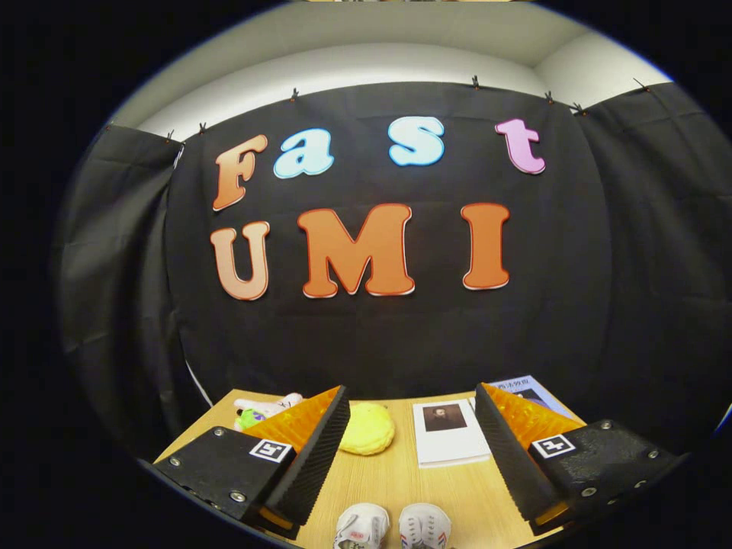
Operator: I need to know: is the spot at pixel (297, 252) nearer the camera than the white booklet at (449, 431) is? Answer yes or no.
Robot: no
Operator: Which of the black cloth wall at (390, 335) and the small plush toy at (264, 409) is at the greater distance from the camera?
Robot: Farther: the black cloth wall
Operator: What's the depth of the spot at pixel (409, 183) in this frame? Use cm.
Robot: Approximately 67.3 cm.
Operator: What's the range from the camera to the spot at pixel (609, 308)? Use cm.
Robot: About 57.8 cm.
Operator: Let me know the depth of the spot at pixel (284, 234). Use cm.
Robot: The depth is 74.6 cm.
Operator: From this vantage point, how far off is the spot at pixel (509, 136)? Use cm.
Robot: Roughly 61.5 cm.
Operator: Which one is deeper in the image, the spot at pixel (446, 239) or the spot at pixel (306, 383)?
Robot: It's the spot at pixel (306, 383).
